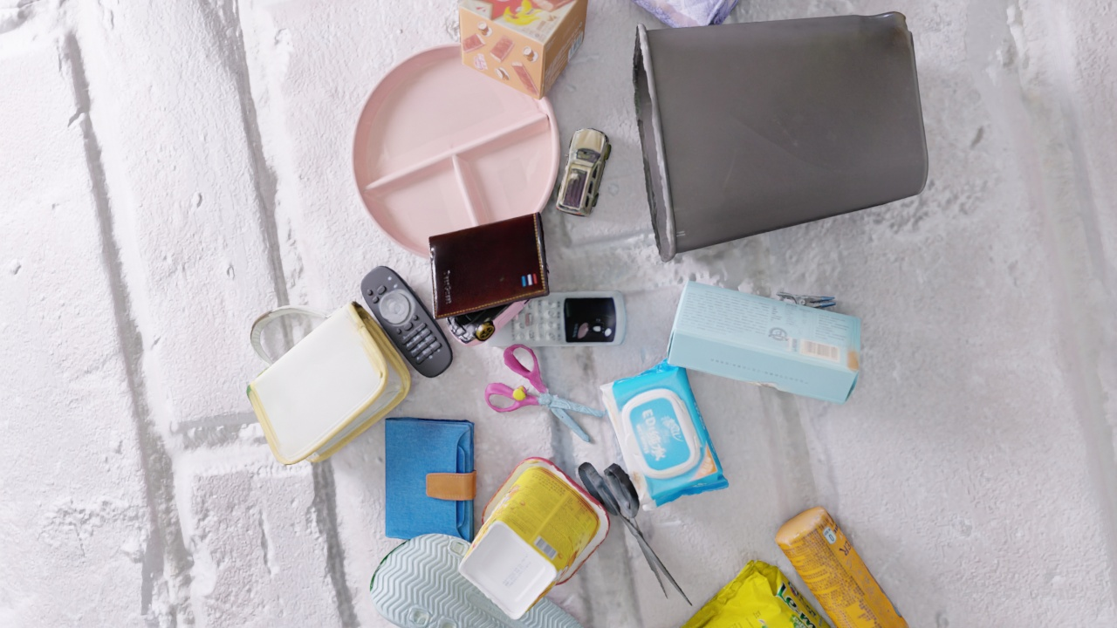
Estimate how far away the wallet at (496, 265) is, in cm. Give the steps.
Edge pixels: (431, 280), (545, 254)
Real size ≈ 11.7 cm
Apparent size = √((545 - 431)² + (280 - 254)²) = 117 px
Focal length ≈ 800 px
Distance = focal length × real size / apparent size = 800 × 11.7 / 117 = 80.0 cm
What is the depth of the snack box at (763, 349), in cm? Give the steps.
Edge pixels: (673, 322), (860, 362)
Real size ≈ 18.2 cm
Apparent size = √((860 - 673)² + (362 - 322)²) = 191 px
Distance = focal length × real size / apparent size = 800 × 18.2 / 191 = 76.2 cm
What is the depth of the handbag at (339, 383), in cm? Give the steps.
Edge pixels: (263, 433), (390, 340)
Real size ≈ 17.2 cm
Apparent size = √((390 - 263)² + (433 - 340)²) = 157 px
Distance = focal length × real size / apparent size = 800 × 17.2 / 157 = 87.6 cm
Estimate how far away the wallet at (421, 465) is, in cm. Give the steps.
Edge pixels: (407, 417), (407, 539)
Real size ≈ 13.2 cm
Apparent size = 539 - 417 = 122 px
Distance = focal length × real size / apparent size = 800 × 13.2 / 122 = 86.6 cm
